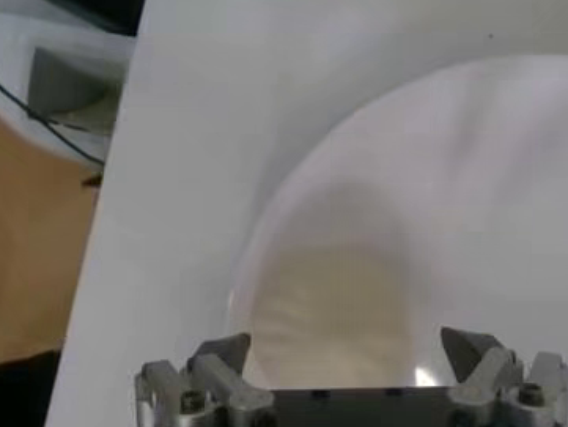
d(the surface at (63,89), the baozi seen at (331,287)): 84.2 centimeters
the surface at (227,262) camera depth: 29.7 centimeters
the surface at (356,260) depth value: 27.2 centimeters
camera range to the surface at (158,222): 30.8 centimeters
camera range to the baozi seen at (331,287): 27.4 centimeters
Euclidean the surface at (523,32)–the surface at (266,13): 14.4 centimeters
